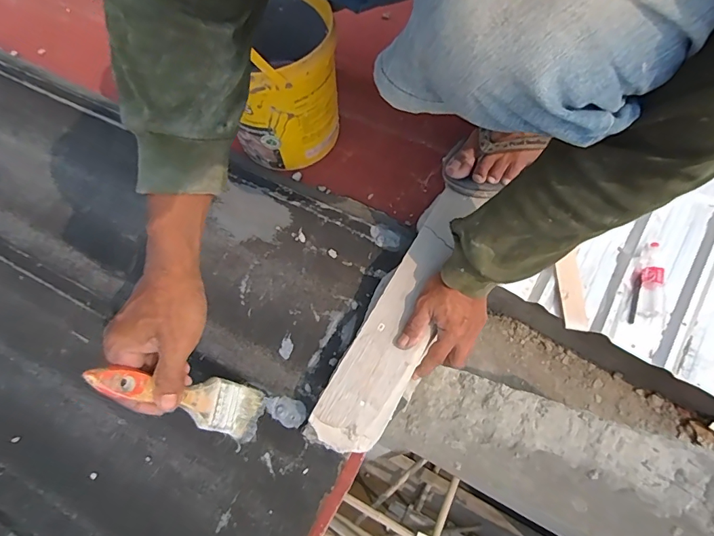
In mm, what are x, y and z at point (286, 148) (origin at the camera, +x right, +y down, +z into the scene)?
(-103, -174, 654)

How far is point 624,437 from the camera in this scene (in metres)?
1.114

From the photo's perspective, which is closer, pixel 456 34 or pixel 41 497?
pixel 456 34

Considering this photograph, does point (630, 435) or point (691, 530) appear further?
point (630, 435)

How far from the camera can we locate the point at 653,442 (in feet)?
3.543

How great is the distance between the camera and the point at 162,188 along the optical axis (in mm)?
351

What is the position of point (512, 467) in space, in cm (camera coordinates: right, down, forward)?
(44.0, 56.5, 120.3)

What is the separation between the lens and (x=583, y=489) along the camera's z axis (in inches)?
43.20

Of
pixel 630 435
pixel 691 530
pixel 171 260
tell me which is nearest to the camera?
pixel 171 260

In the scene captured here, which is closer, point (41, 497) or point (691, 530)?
point (41, 497)

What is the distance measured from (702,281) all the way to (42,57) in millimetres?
2168

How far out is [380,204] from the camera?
669mm

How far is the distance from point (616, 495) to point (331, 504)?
0.934 m

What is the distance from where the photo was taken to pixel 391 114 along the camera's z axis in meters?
0.737

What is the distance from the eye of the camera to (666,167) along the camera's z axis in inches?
11.85

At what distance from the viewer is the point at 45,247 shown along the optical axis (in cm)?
63.7

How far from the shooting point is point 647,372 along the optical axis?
72.40 inches

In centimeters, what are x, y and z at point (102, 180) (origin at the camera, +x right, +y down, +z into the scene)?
(-38.9, -13.2, 68.3)

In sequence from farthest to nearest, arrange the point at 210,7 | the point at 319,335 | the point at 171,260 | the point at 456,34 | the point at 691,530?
the point at 691,530
the point at 319,335
the point at 171,260
the point at 210,7
the point at 456,34

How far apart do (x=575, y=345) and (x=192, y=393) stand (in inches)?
76.35

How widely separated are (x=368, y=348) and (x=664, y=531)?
994 millimetres

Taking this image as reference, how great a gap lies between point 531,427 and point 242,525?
99.9cm

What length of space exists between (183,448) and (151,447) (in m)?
0.039
